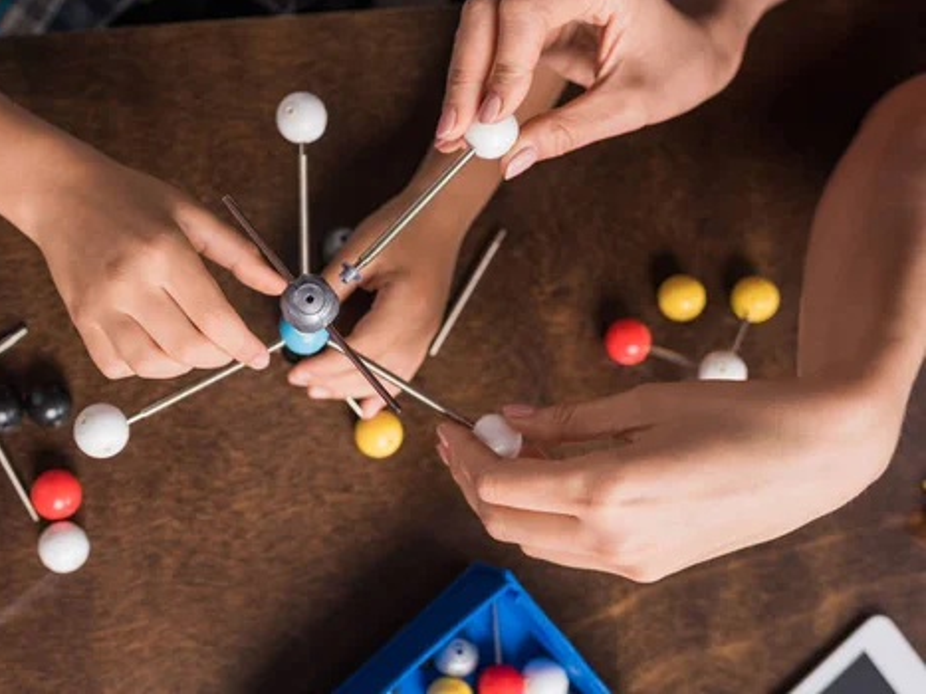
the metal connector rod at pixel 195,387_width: 0.2 inches
